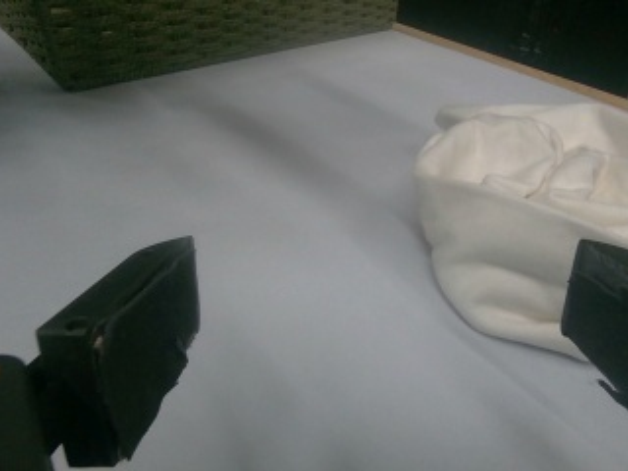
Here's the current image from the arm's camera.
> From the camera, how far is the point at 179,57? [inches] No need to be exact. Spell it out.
fifteen inches
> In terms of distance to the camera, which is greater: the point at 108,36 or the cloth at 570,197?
the point at 108,36
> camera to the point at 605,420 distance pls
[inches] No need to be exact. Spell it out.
six inches
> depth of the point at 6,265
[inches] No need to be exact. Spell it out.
eight inches
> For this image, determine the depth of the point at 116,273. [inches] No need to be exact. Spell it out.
three inches
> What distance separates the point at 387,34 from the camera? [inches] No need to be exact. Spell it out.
twenty inches
